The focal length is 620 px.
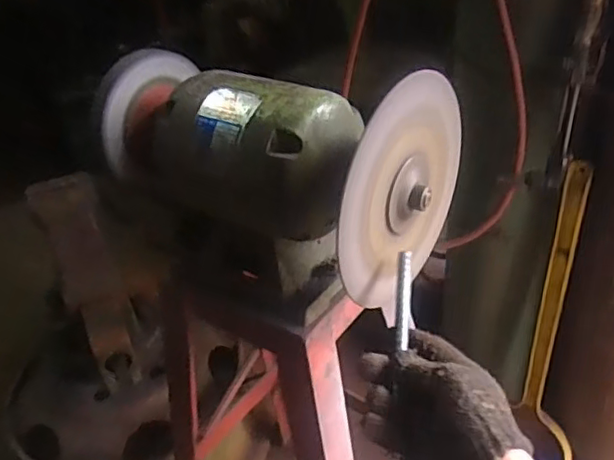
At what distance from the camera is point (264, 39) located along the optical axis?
172.0 cm

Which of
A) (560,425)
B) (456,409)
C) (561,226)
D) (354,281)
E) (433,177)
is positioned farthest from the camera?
(560,425)

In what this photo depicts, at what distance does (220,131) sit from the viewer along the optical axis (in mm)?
603

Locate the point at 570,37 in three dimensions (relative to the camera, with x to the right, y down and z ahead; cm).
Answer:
(35.2, -25.7, 82.4)

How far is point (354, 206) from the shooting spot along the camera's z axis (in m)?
0.509

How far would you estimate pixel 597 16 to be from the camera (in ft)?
2.604

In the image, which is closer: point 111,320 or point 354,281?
point 354,281

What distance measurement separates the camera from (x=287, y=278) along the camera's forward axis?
67.0 centimetres

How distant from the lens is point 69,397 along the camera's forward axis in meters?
1.138

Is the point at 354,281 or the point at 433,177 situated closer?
the point at 354,281

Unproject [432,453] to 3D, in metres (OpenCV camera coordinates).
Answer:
(0.089, 0.158, 0.435)

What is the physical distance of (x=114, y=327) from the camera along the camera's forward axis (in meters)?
1.032

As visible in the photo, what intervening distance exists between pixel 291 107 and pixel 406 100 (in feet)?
0.384

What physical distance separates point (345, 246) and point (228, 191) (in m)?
0.189

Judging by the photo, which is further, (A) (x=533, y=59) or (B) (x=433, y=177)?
(A) (x=533, y=59)

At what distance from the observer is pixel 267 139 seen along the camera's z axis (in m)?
0.582

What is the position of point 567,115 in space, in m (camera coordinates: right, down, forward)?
(0.365, -0.160, 0.864)

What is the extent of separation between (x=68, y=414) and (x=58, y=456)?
0.091 m

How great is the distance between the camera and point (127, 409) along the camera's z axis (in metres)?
1.135

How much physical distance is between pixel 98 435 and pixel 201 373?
21.9cm

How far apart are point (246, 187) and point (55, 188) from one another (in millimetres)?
674

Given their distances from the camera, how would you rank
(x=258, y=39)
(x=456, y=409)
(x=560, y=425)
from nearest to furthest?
1. (x=456, y=409)
2. (x=560, y=425)
3. (x=258, y=39)

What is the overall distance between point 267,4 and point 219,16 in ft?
0.453
